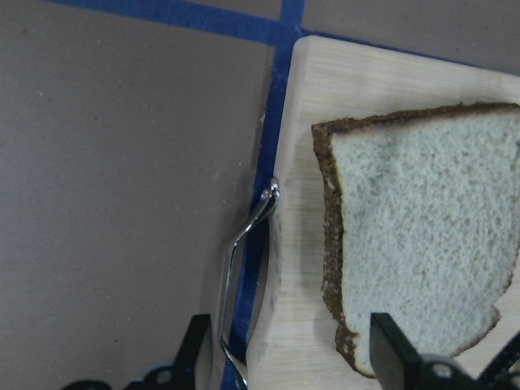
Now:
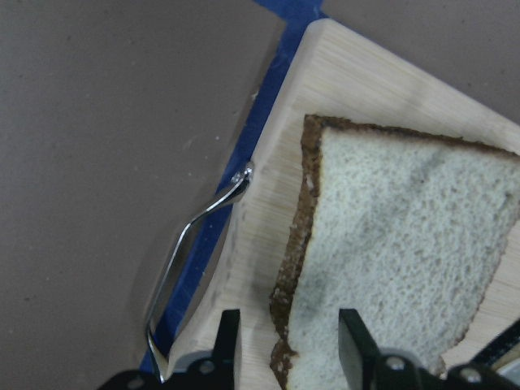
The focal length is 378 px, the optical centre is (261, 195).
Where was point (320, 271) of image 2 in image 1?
[360, 258]
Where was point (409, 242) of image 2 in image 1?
[435, 211]
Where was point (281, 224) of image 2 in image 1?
[315, 225]
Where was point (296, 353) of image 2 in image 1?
[356, 334]
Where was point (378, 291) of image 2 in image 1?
[417, 262]
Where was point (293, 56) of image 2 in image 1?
[288, 74]
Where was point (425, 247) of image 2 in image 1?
[451, 212]
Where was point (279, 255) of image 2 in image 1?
[320, 252]
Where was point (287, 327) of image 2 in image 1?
[342, 314]
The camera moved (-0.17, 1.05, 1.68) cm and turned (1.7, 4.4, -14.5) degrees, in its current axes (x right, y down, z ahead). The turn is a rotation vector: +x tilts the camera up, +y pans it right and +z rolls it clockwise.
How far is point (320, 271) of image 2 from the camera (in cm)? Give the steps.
Same point in image 1: (360, 258)
Lens distortion: small
Corrected for the turn = (360, 258) rotated by (-1.7, -4.4, 14.5) degrees = (310, 287)
Parallax in y = 287 - 271 = 16 px
Pixels from centre = 287 - 195 = 92 px
Depth = (focal length * move down - pixels from centre * move ahead) / parallax = (378 * 1.05 - 92 * 1.68) / 16 = (396.9 - 154.56) / 16 = 242.34 / 16 = 15.1 cm
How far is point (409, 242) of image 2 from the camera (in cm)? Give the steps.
Same point in image 1: (435, 211)
Lens distortion: small
Corrected for the turn = (435, 211) rotated by (-1.7, -4.4, 14.5) degrees = (391, 260)
Parallax in x = 391 - 409 = -18 px
Pixels from centre = 391 - 261 = 130 px
Depth = (focal length * move right - pixels from centre * move ahead) / parallax = (378 * (-0.17) - 130 * 1.68) / (-18) = (-64.26 - 218.4) / (-18) = -282.66 / (-18) = 15.7 cm
